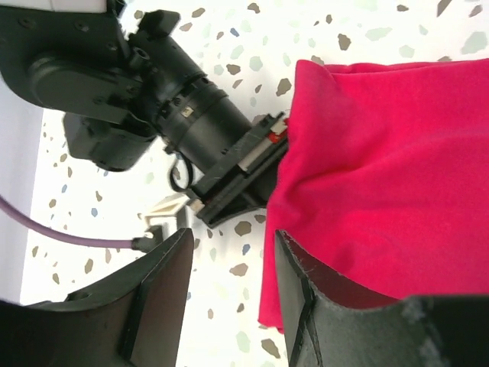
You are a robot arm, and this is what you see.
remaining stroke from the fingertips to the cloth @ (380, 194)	5.7 centimetres
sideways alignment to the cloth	10.4 centimetres right
